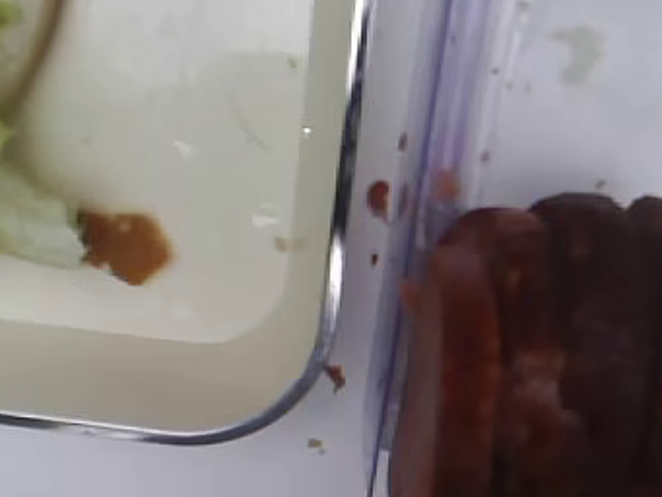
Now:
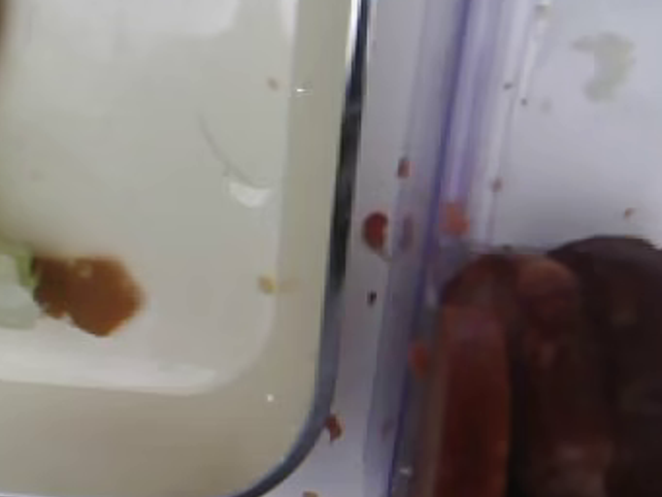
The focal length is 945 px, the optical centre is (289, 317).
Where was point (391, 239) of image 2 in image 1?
[391, 205]
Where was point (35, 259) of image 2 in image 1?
[81, 213]
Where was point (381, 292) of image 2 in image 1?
[382, 253]
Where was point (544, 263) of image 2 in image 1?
[517, 212]
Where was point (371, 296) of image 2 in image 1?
[374, 257]
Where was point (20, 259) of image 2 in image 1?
[69, 209]
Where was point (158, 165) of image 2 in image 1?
[191, 133]
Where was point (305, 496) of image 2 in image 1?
[311, 442]
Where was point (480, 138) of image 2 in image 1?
[470, 116]
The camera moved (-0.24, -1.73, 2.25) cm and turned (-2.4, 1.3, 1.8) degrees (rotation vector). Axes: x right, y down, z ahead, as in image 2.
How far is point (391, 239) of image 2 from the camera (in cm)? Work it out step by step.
Match in image 1: (391, 205)
Lens distortion: small
With the camera's turn undone = (391, 205) rotated by (2.4, -1.3, -1.8) degrees = (366, 162)
Parallax in y = 162 - 239 = -77 px
Pixels from centre = 162 - 317 = -155 px
Depth = (focal length × move down - pixels from centre × move ahead) / parallax = (945 × (-1.73) - (-155) × 2.25) / (-77) = (-1634.85 - (-348.75)) / (-77) = -1286.1 / (-77) = 16.7 cm
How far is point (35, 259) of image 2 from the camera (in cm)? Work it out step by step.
Match in image 1: (81, 213)
Lens distortion: small
With the camera's turn undone = (81, 213) rotated by (2.4, -1.3, -1.8) degrees = (53, 179)
Parallax in y = 179 - 259 = -80 px
Pixels from centre = 179 - 317 = -138 px
Depth = (focal length × move down - pixels from centre × move ahead) / parallax = (945 × (-1.73) - (-138) × 2.25) / (-80) = (-1634.85 - (-310.5)) / (-80) = -1324.35 / (-80) = 16.6 cm
